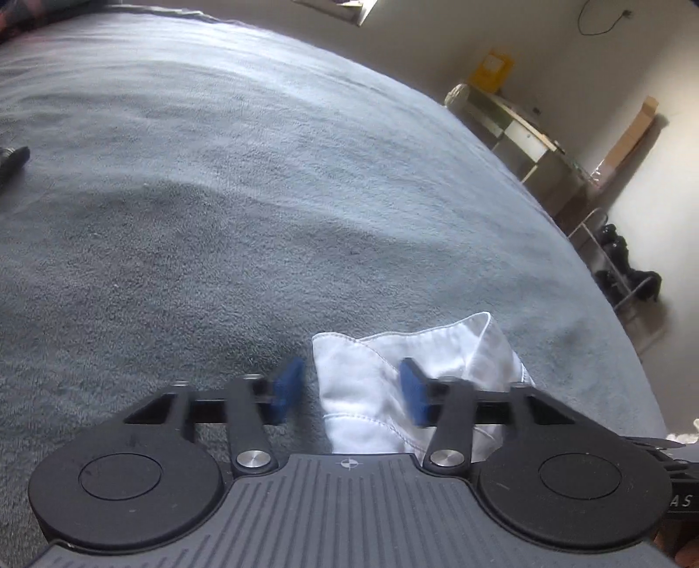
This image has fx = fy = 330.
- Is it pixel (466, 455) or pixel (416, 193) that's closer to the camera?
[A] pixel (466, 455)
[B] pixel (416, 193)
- [A]
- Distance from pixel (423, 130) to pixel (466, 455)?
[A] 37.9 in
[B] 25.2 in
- [B]
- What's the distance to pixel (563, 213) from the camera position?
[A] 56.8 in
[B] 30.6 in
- [A]
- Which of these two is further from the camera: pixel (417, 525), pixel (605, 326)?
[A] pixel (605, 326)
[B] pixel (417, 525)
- [A]
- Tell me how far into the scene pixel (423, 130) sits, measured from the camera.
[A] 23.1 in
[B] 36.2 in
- [A]
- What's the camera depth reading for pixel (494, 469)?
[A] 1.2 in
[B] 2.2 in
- [B]
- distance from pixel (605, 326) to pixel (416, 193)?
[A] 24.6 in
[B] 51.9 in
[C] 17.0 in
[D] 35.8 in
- [C]
